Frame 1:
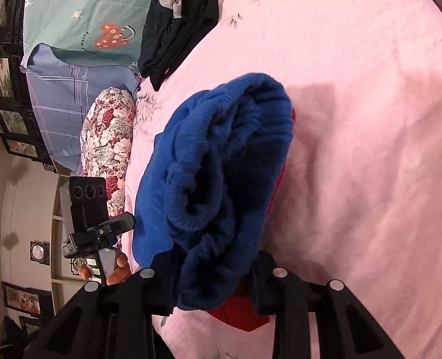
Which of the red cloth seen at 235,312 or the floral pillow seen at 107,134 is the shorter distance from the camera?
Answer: the red cloth
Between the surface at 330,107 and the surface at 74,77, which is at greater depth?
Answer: the surface at 74,77
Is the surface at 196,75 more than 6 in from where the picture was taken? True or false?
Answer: true
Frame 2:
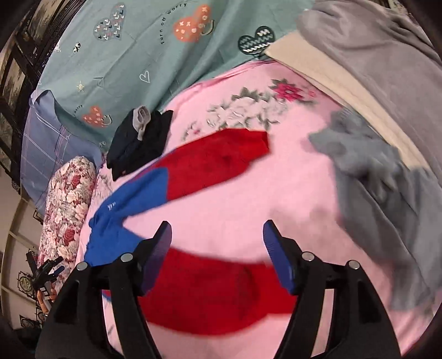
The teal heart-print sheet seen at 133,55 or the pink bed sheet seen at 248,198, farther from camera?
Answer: the teal heart-print sheet
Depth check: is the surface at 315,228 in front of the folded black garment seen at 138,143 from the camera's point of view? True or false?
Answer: true
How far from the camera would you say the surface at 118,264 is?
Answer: 2.5 in
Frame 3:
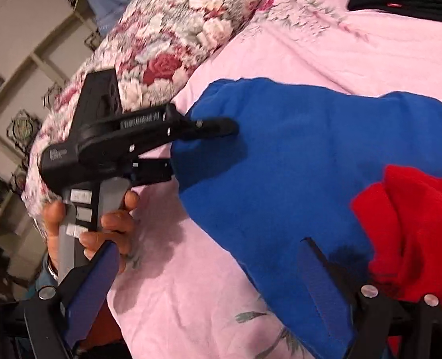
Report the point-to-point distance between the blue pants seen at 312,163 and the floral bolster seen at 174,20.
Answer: 17.8 in
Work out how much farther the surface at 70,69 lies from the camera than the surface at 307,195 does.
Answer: 63.4 in
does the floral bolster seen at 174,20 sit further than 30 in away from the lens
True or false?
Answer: false
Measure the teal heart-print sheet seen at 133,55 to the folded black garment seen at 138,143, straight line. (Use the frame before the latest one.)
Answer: 13.5 in
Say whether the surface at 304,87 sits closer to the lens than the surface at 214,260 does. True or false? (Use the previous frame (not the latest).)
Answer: false
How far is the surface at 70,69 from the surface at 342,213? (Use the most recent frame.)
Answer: 95.0 in
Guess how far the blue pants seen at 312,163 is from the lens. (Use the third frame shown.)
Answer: 6.6 in
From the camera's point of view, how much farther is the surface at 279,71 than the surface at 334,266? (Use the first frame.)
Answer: 2.6 in
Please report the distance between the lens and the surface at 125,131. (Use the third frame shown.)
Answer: 6.0 in
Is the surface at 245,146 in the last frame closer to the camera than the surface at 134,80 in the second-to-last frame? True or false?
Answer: true
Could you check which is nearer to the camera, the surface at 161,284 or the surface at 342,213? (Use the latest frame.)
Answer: the surface at 342,213
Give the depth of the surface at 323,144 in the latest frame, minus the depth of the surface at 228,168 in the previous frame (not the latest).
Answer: -5.1 in
